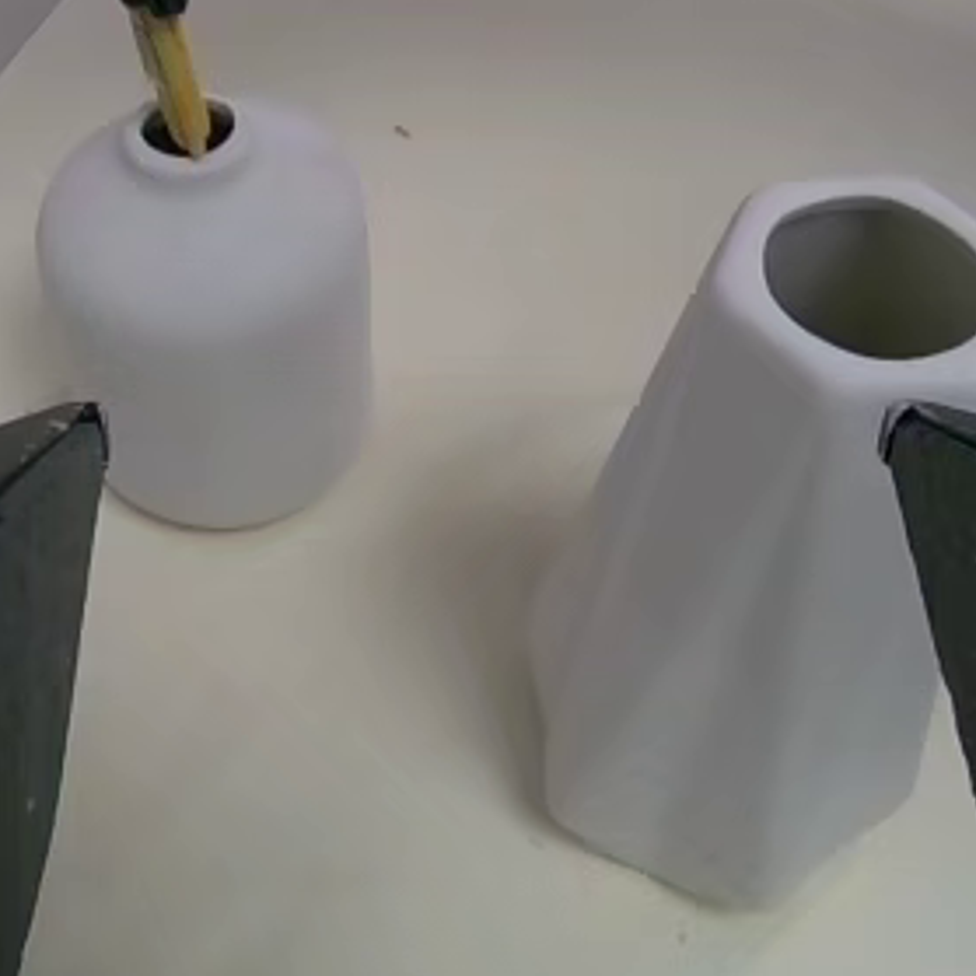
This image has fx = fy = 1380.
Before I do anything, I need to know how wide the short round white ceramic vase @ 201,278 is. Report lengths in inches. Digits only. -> 2.6
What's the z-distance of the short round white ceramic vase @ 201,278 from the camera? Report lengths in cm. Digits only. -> 26.7
